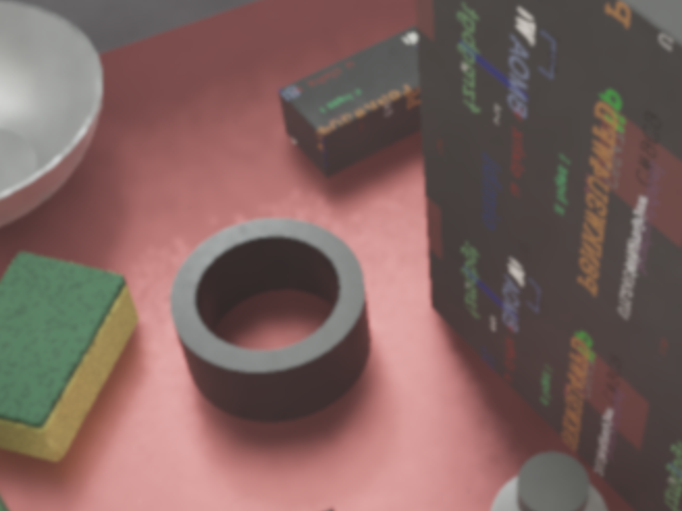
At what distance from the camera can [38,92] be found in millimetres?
818

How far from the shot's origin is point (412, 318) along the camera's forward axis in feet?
2.305

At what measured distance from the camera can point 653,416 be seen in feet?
1.784

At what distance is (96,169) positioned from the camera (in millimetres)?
797
